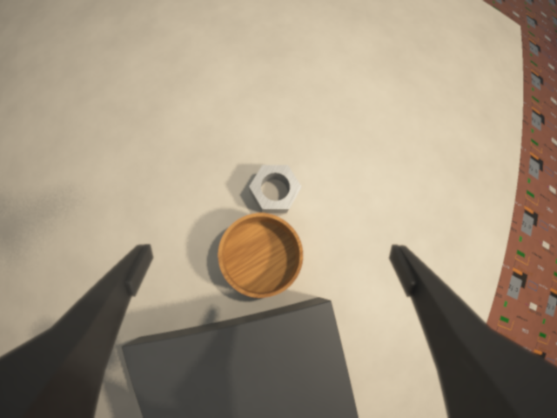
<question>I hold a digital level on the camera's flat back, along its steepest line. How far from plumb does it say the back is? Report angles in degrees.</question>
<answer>roughly 77°</answer>
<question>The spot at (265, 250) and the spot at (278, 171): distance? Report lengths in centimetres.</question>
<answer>roughly 6.8 cm</answer>
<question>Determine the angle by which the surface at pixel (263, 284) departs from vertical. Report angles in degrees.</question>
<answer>roughly 90°</answer>
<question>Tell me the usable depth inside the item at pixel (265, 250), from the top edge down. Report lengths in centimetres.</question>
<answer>roughly 2.1 cm</answer>
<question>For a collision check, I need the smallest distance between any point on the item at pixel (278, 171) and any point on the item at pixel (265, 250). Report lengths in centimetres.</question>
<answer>roughly 0.5 cm</answer>
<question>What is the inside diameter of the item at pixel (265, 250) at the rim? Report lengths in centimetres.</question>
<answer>roughly 6.2 cm</answer>
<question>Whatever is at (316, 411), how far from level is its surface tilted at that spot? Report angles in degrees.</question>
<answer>roughly 0°</answer>
